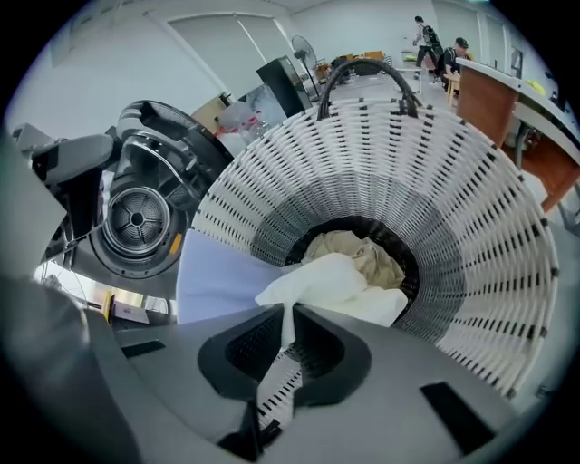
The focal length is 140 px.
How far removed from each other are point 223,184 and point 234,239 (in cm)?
12.8

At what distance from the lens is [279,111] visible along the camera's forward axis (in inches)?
49.93

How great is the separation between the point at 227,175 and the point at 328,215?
0.931 ft

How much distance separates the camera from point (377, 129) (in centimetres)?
14.5

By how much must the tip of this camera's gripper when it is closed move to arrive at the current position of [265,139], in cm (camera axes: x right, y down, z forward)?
(-3.4, -21.4, 9.4)

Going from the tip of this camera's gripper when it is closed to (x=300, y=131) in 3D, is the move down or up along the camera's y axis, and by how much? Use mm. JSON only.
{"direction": "up", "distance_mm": 222}

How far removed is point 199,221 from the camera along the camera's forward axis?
0.227 meters

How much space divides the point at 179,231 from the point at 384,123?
790 mm

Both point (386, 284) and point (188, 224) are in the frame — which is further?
point (188, 224)

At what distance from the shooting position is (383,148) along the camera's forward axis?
6.66 inches

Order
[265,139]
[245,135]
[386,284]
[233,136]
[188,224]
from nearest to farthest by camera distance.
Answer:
[265,139]
[386,284]
[188,224]
[233,136]
[245,135]

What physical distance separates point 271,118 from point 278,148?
148.1cm

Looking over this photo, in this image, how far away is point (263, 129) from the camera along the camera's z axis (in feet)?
3.073

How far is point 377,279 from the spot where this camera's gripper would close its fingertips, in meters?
0.376

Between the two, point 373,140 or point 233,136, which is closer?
point 373,140

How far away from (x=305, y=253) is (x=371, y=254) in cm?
21.2

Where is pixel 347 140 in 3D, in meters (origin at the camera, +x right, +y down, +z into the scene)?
(0.093, -0.156, 0.189)

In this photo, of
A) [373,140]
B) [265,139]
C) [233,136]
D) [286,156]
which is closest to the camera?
[373,140]

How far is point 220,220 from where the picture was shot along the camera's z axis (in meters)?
0.266

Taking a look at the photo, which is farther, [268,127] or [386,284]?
[268,127]

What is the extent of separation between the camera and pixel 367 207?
1.052 feet

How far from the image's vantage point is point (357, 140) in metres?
0.183

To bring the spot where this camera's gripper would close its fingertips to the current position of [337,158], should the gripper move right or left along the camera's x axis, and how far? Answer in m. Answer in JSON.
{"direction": "right", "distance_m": 0.095}

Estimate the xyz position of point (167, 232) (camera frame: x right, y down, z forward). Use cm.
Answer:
(-60.2, -1.3, 53.7)

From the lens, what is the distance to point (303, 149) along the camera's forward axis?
224mm

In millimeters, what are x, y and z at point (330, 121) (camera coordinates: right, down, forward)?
(60, -171, 168)

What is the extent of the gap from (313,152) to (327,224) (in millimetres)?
240
